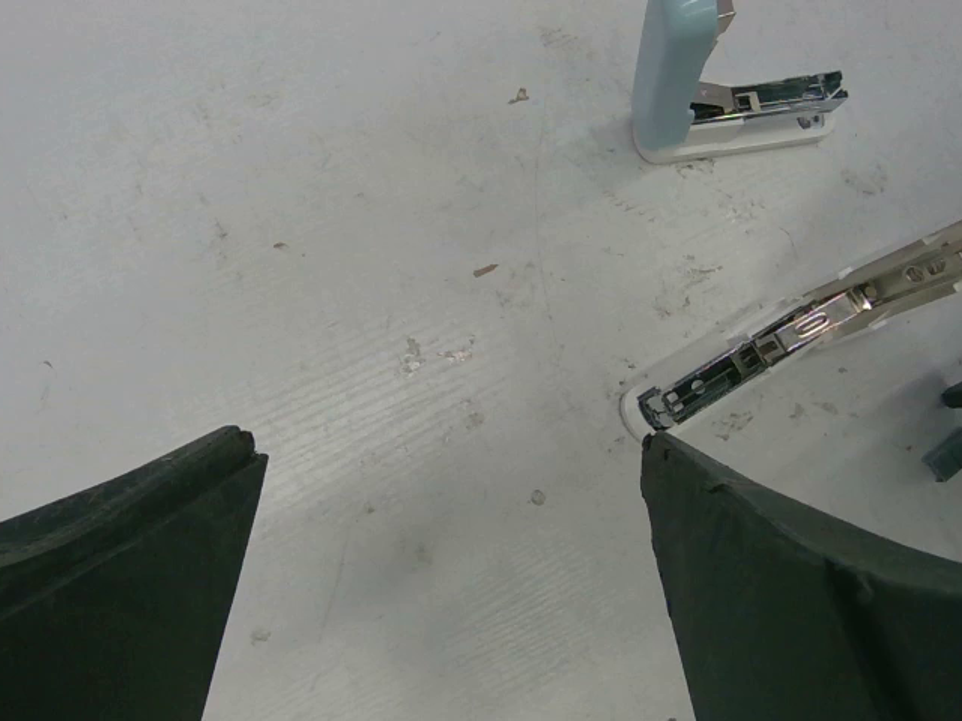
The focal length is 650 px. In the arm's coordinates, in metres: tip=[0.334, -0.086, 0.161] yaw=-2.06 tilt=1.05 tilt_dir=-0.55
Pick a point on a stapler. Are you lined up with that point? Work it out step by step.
Stapler: at (765, 116)
Where the gripper would land, going straight down: (426, 456)
Offset right in the image: about 0.160 m
Offset up in the image: about 0.164 m
Image right, in the arm's axes = (cos(yaw), sin(yaw)) = (cos(-2.06), sin(-2.06)) = (-0.470, -0.883)
Image up, in the arm's axes = (-sin(yaw), cos(yaw)) = (0.883, -0.470)
Move = offset right * image right + offset up * image up = 0.160 * (-0.470, -0.883) + 0.164 * (0.883, -0.470) = (0.070, -0.218) m
Target = tip + move = (0.334, -0.086) + (0.070, -0.218) = (0.404, -0.304) m
Length of the move = sqrt(0.070^2 + (-0.218)^2) = 0.229 m
Lined up (within 0.02 m)? 0.229 >= 0.02, so no
